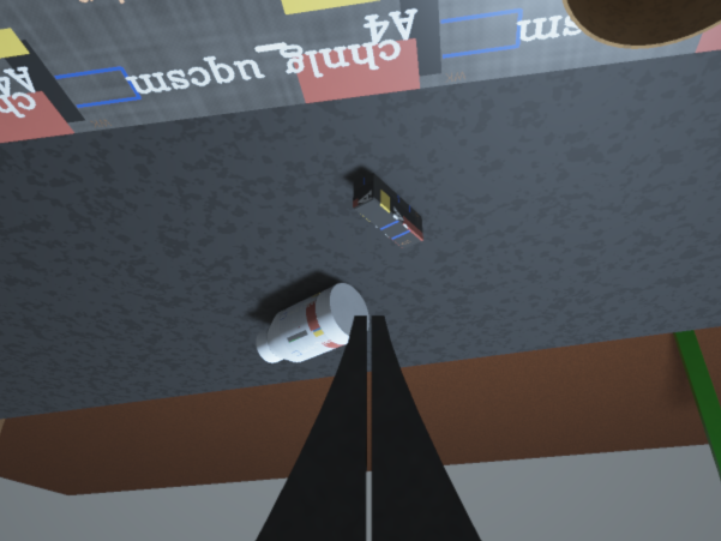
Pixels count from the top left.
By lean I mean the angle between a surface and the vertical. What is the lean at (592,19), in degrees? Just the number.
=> 0
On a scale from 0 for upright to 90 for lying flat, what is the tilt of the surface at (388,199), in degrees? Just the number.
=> 1
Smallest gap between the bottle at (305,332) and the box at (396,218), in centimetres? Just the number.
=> 7.9
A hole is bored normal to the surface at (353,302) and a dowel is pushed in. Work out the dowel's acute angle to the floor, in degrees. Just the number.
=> 0
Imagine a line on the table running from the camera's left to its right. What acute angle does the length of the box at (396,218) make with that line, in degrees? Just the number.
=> 52
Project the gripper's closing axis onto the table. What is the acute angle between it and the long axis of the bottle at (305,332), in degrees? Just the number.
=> 41
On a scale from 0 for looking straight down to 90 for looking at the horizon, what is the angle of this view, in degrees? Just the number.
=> 57
